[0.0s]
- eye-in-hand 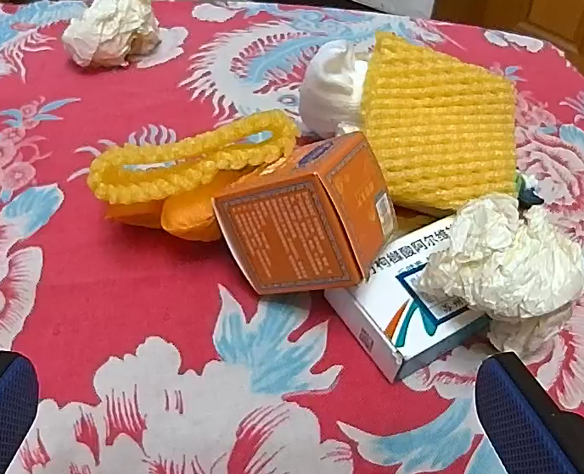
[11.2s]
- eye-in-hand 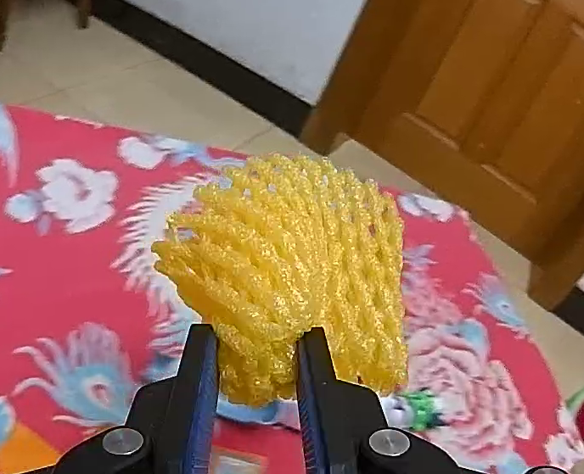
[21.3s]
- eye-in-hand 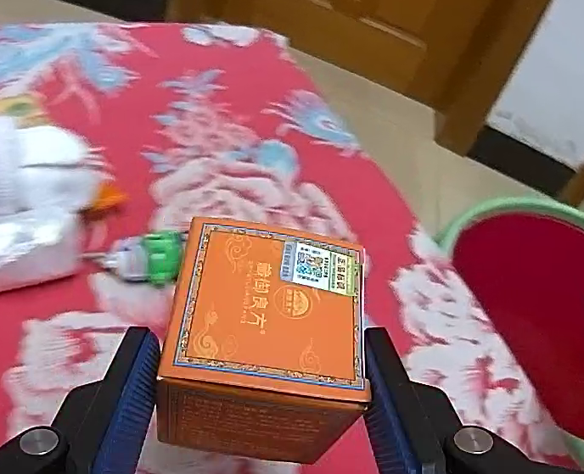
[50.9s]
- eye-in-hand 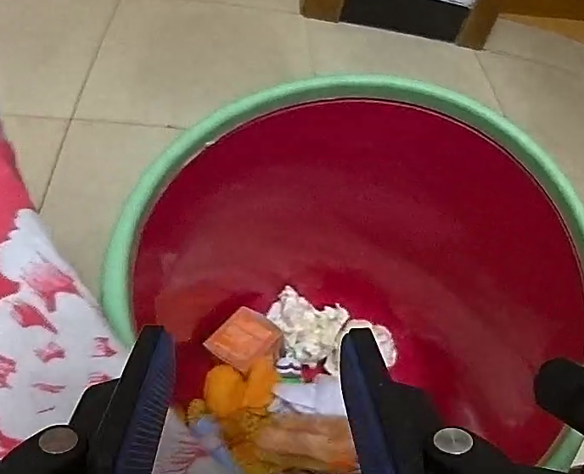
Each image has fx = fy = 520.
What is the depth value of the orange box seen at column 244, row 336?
The orange box seen at column 244, row 336 has a depth from the camera of 406 mm.
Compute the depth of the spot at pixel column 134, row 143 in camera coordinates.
The z-distance from the camera to the spot at pixel column 134, row 143 is 950 mm.
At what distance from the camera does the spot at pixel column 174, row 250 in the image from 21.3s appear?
The distance between the camera and the spot at pixel column 174, row 250 in the image from 21.3s comes out to 235 mm.
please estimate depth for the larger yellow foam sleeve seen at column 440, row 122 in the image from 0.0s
The larger yellow foam sleeve seen at column 440, row 122 in the image from 0.0s has a depth from the camera of 234 mm.
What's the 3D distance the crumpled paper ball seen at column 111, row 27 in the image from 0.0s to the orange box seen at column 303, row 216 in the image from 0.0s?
The distance from the crumpled paper ball seen at column 111, row 27 in the image from 0.0s to the orange box seen at column 303, row 216 in the image from 0.0s is 223 mm.
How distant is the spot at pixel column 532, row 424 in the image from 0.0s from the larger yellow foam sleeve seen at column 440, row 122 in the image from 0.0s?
The actual distance between the larger yellow foam sleeve seen at column 440, row 122 in the image from 0.0s and the spot at pixel column 532, row 424 in the image from 0.0s is close to 174 mm.
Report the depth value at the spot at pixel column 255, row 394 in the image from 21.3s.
The range from the camera to the spot at pixel column 255, row 394 in the image from 21.3s is 102 mm.
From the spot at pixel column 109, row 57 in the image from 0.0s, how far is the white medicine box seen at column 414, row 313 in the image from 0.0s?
The vector from the spot at pixel column 109, row 57 in the image from 0.0s to the white medicine box seen at column 414, row 313 in the image from 0.0s has a length of 257 mm.
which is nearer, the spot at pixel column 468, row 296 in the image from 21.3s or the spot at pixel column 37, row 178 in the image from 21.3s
For the spot at pixel column 468, row 296 in the image from 21.3s versus the spot at pixel column 37, row 178 in the image from 21.3s, closer to the camera is the spot at pixel column 37, row 178 in the image from 21.3s.
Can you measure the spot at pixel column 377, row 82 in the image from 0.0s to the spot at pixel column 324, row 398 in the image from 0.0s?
The spot at pixel column 377, row 82 in the image from 0.0s and the spot at pixel column 324, row 398 in the image from 0.0s sit about 143 mm from each other.
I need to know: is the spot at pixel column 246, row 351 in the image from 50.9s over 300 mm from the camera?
yes
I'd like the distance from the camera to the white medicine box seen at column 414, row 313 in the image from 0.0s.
The estimated depth of the white medicine box seen at column 414, row 313 in the image from 0.0s from the camera is 194 mm.
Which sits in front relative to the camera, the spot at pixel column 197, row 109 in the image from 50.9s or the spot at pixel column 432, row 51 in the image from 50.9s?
Comparing the spot at pixel column 197, row 109 in the image from 50.9s with the spot at pixel column 432, row 51 in the image from 50.9s, the nearer to the camera is the spot at pixel column 197, row 109 in the image from 50.9s.
